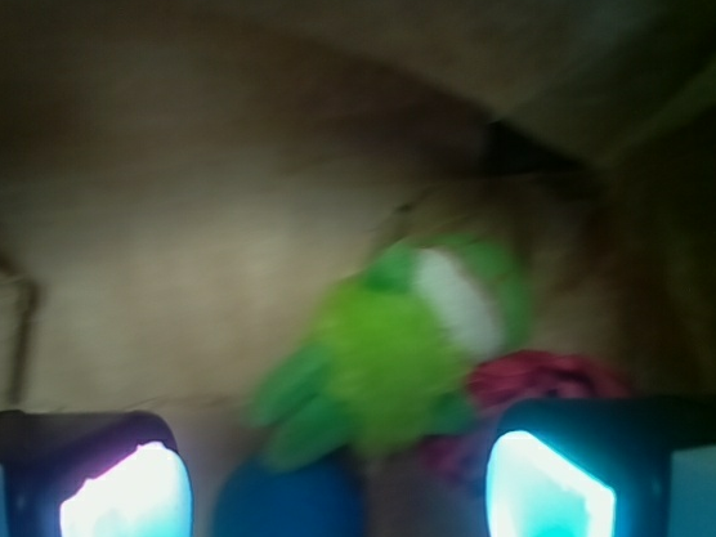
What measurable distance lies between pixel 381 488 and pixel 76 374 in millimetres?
97

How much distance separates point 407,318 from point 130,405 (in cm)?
8.6

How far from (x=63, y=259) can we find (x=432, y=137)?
0.372ft

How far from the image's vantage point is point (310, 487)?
0.12 meters

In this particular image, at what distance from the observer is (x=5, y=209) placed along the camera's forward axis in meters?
0.11

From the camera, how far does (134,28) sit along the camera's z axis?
9.6 cm

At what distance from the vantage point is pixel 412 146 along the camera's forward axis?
0.414ft

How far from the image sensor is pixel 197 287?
122 mm

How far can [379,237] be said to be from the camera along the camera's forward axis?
0.424 feet

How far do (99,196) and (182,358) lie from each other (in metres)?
0.05

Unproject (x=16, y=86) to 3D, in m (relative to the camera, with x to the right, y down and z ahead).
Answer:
(-0.089, -0.048, 0.100)

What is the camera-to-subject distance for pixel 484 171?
13.0 centimetres

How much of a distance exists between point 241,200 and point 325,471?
8.3 centimetres

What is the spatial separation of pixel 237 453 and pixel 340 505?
34 mm

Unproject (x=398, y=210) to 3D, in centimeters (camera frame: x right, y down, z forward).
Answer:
(1.2, -1.7, 13.0)

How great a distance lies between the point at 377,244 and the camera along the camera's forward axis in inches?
5.09

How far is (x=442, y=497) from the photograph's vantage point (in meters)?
0.12

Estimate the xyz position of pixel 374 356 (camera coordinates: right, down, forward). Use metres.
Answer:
(0.004, 0.019, 0.092)
